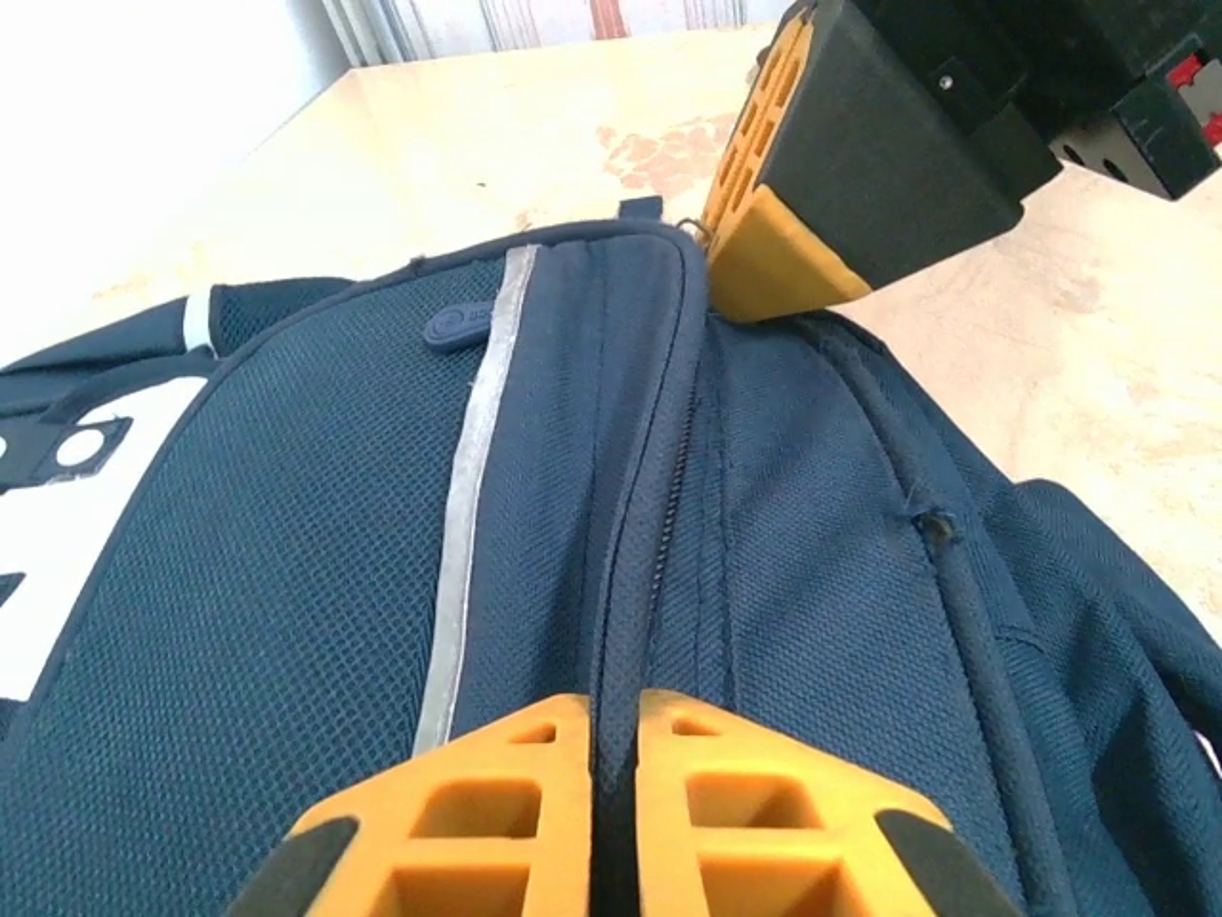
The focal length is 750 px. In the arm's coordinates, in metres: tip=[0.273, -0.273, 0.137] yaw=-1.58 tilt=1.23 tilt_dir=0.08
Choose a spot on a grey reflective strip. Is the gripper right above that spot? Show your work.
Grey reflective strip: at (506, 310)
Going straight down, the gripper lands at: (619, 736)
Offset right in the picture ≈ -0.024 m
Offset up in the picture ≈ 0.093 m
Picture right, in the arm's axes = (cos(yaw), sin(yaw)) = (cos(-1.58), sin(-1.58)) = (-0.009, -1.000)
Picture up, in the arm's axes = (-sin(yaw), cos(yaw)) = (1.000, -0.009)
Move = offset right × picture right + offset up × picture up = -0.024 × (-0.009, -1.000) + 0.093 × (1.000, -0.009) = (0.093, 0.023) m
New position = tip + move = (0.273, -0.273) + (0.093, 0.023) = (0.366, -0.250) m
Distance to move = √(0.093² + 0.023²) = 0.096 m
Lined up (within 0.02 m)? 0.096 ≥ 0.02, so no
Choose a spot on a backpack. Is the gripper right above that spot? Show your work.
Backpack: at (325, 520)
Going straight down, the gripper lands at: (619, 736)
Offset right in the picture ≈ -0.057 m
Offset up in the picture ≈ 0.048 m
Picture right, in the arm's axes = (cos(yaw), sin(yaw)) = (cos(-1.58), sin(-1.58)) = (-0.009, -1.000)
Picture up, in the arm's axes = (-sin(yaw), cos(yaw)) = (1.000, -0.009)
Move = offset right × picture right + offset up × picture up = -0.057 × (-0.009, -1.000) + 0.048 × (1.000, -0.009) = (0.049, 0.057) m
New position = tip + move = (0.273, -0.273) + (0.049, 0.057) = (0.322, -0.216) m
Distance to move = √(0.049² + 0.057²) = 0.075 m
Lined up (within 0.02 m)? 0.075 ≥ 0.02, so no
